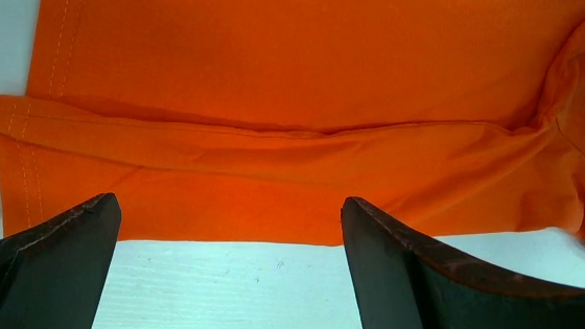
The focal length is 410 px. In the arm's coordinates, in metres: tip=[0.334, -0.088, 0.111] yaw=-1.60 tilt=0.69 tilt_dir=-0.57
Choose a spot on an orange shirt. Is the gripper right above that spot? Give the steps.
Orange shirt: pixel (247, 67)
Where the gripper would land: (173, 146)
Gap right in the image: about 0.046 m
Gap up in the image: about 0.040 m
Image right, in the arm's axes = (cos(yaw), sin(yaw)) = (cos(-1.60), sin(-1.60)) = (-0.029, -1.000)
Image up, in the arm's axes = (-sin(yaw), cos(yaw)) = (1.000, -0.029)
Move = gap right * image right + gap up * image up = 0.046 * (-0.029, -1.000) + 0.040 * (1.000, -0.029) = (0.039, -0.047) m
Target = tip + move = (0.334, -0.088) + (0.039, -0.047) = (0.373, -0.135) m
Length of the move = sqrt(0.039^2 + (-0.047)^2) = 0.061 m
Lined up (within 0.02 m)? 0.061 >= 0.02, so no
